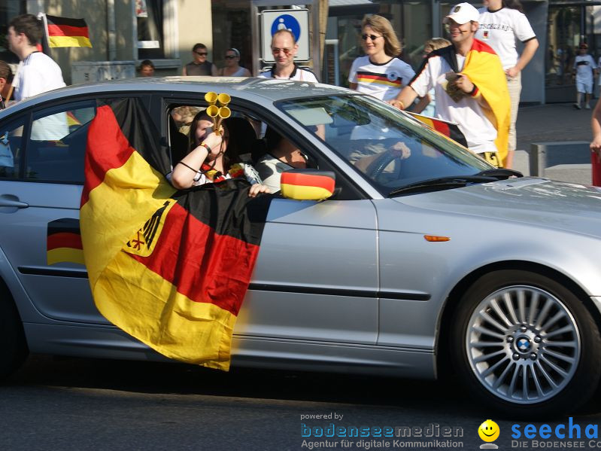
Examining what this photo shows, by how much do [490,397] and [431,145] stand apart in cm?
215

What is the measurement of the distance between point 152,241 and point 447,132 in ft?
12.4

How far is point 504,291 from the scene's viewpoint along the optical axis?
9.05 m

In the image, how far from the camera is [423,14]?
176 ft

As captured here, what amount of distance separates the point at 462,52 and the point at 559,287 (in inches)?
241

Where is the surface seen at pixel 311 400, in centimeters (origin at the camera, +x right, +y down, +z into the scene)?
(6, 89, 1035)

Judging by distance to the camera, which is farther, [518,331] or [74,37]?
[74,37]

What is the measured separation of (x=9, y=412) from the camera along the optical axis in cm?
1027

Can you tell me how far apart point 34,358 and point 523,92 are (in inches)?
1894

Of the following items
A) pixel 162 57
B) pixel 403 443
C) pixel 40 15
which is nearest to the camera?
pixel 403 443

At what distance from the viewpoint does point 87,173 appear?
1057cm

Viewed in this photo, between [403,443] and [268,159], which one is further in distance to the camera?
[268,159]

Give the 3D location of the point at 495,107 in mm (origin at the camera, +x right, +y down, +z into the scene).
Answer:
(1407, -853, 14664)

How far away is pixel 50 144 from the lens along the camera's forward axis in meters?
11.0

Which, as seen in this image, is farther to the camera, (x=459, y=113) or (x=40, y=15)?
(x=40, y=15)

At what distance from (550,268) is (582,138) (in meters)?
27.1

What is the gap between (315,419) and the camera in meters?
9.65

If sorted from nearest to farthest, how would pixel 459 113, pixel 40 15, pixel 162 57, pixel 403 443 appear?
1. pixel 403 443
2. pixel 459 113
3. pixel 40 15
4. pixel 162 57

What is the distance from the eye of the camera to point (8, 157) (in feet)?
36.7

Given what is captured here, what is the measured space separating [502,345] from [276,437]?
1099 millimetres

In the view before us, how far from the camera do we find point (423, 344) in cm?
937

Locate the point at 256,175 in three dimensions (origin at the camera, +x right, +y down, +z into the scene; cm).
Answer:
(-23, -27, 1072)

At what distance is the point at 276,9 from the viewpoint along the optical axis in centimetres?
2191
